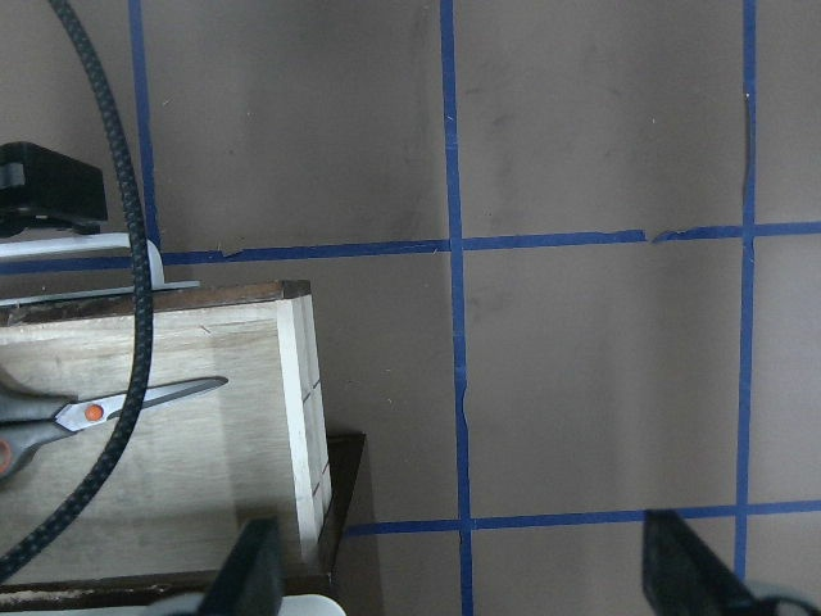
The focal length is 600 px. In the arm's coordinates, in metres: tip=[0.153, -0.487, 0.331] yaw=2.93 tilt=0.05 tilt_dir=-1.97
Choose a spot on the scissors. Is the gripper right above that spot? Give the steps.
Scissors: at (32, 420)
Where the gripper would land: (427, 359)
Gap right in the picture ≈ -0.245 m
Gap up in the picture ≈ -0.015 m
Picture right, in the arm's axes = (cos(yaw), sin(yaw)) = (cos(2.93), sin(2.93)) = (-0.978, 0.210)
Picture up, in the arm's axes = (-sin(yaw), cos(yaw)) = (-0.210, -0.978)
Move = gap right · picture right + gap up · picture up = -0.245 · (-0.978, 0.210) + (-0.015) · (-0.210, -0.978) = (0.243, -0.037) m
Goal = tip + move = (0.153, -0.487) + (0.243, -0.037) = (0.396, -0.524) m
Distance to move = √(0.243² + (-0.037)²) = 0.246 m
Lined up (within 0.02 m)? 0.246 ≥ 0.02, so no
